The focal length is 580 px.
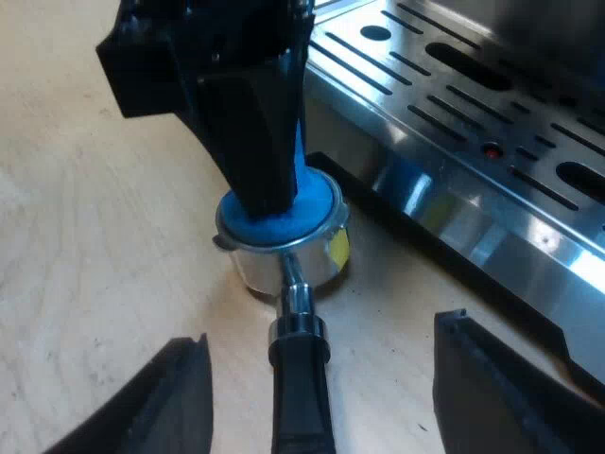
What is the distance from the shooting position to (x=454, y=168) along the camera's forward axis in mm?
269

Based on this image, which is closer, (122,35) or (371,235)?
(122,35)

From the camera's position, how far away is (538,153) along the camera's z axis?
0.278m

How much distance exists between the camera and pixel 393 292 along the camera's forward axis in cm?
28.6

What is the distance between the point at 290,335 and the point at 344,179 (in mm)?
122

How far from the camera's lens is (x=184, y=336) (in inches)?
10.33

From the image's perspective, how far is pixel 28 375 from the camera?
0.799 feet

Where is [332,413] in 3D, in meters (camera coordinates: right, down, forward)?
(0.009, 0.073, 0.241)

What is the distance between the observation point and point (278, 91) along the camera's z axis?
19.2 centimetres

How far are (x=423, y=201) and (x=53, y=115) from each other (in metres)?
0.239

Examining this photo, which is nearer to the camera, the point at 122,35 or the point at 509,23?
the point at 122,35

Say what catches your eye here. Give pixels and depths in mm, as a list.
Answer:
- wooden table (95, 236): 298 mm
- blue tamper (317, 203): 251 mm
- machine (454, 113): 298 mm
- metal holder (293, 260): 248 mm

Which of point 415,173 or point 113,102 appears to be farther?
point 113,102

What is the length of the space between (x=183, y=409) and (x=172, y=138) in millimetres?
279

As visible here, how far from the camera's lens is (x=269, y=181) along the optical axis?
0.745 ft

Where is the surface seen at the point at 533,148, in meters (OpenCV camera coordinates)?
(0.107, -0.043, 0.281)

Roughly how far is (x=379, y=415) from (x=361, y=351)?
0.031m

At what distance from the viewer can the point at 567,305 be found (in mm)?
240
